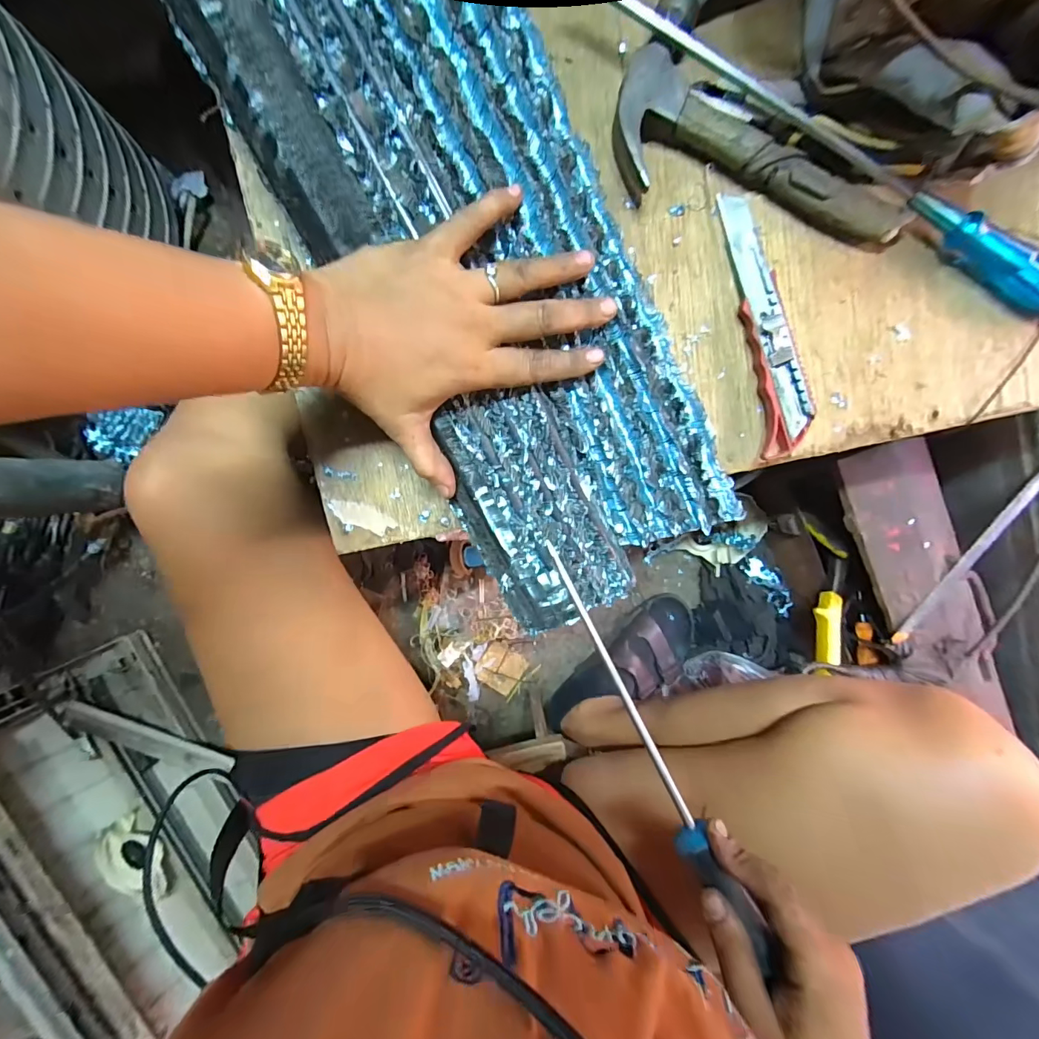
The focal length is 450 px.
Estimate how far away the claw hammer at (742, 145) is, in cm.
28.8
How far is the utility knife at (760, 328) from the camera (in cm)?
30.4
